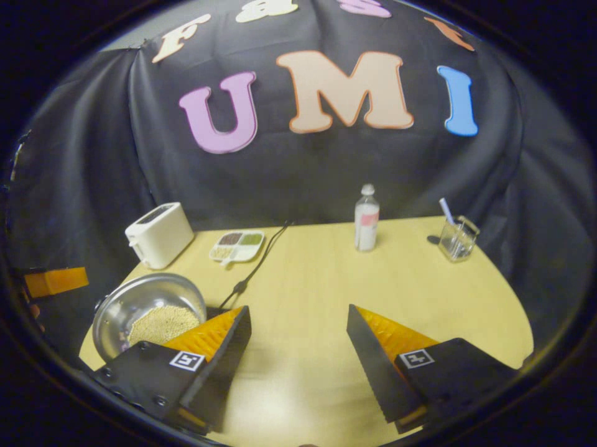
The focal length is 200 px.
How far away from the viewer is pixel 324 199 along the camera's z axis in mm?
657

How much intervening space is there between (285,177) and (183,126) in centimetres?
41.7

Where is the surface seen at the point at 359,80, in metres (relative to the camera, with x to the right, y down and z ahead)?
(0.171, -0.467, 0.415)

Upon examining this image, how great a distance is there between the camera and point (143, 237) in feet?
1.425

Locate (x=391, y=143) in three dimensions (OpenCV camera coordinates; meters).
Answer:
(0.280, -0.276, 0.519)

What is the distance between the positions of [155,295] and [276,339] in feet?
0.934

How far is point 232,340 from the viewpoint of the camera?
0.305 ft

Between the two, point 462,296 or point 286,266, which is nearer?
point 462,296

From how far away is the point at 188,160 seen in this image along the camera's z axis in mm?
604

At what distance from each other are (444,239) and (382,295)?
0.277 meters

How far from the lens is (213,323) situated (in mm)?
109

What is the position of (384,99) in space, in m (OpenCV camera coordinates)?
(0.246, -0.409, 0.437)

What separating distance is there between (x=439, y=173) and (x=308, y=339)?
676 mm

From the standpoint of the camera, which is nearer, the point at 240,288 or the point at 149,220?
the point at 240,288

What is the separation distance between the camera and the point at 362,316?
11.7cm

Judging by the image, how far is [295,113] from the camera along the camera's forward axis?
500mm

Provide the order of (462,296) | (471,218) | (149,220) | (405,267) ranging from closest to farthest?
1. (462,296)
2. (405,267)
3. (149,220)
4. (471,218)

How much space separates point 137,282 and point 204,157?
49.1cm

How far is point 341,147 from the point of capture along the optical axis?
21.83 inches

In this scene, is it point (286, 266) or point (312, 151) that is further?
point (312, 151)

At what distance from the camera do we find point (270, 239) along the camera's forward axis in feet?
2.070

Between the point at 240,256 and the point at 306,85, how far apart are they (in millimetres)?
582

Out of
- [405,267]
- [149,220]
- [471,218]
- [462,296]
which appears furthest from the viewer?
[471,218]
